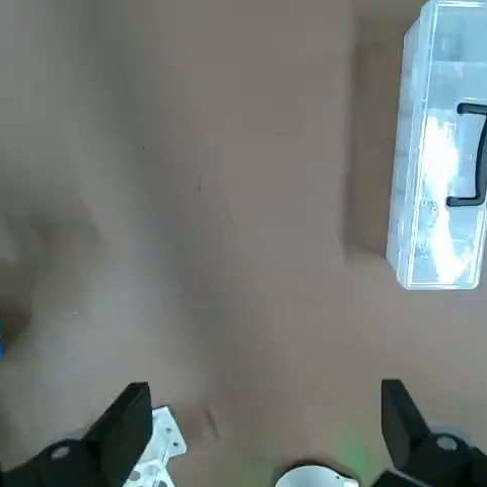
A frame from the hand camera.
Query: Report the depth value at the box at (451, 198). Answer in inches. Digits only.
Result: 19.8
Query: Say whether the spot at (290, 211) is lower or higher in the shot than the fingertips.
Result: higher
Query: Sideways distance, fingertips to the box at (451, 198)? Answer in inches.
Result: 8.4 to the right
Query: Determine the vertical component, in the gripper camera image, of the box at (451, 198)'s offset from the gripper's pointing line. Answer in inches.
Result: 2.9 up
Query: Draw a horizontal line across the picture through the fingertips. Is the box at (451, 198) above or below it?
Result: above
